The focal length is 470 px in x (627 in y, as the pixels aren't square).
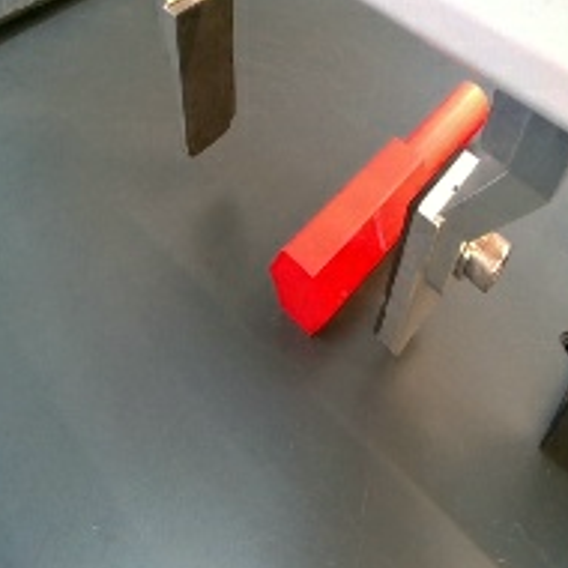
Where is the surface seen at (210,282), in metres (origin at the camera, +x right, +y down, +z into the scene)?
(-0.024, 0.000, 0.153)

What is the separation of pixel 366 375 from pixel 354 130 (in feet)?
0.298

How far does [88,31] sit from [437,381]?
21.7cm

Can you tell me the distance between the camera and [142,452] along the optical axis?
0.122 meters

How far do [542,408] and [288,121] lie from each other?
0.408 feet

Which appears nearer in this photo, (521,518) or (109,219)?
(521,518)

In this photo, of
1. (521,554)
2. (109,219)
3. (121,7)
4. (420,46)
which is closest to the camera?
(521,554)

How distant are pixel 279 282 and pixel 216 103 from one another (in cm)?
6.1

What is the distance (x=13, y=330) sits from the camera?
143 mm

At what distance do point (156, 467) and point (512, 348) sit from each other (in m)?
0.105

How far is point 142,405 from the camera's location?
5.10 inches

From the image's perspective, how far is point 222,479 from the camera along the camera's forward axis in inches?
4.67

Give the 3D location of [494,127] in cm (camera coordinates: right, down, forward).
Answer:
(4.3, -2.4, 9.7)

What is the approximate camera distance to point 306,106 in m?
0.205

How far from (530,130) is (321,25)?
0.570 ft

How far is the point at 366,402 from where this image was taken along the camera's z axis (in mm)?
130

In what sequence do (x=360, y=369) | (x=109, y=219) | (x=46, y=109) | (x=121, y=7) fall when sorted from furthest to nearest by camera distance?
1. (x=121, y=7)
2. (x=46, y=109)
3. (x=109, y=219)
4. (x=360, y=369)

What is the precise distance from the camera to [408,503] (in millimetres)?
116

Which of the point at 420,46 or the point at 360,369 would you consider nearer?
the point at 360,369

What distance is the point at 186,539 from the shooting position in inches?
4.36

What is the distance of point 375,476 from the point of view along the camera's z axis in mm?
119

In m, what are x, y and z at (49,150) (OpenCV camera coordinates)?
(-0.097, -0.041, 0.190)

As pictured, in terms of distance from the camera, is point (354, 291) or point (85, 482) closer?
point (85, 482)
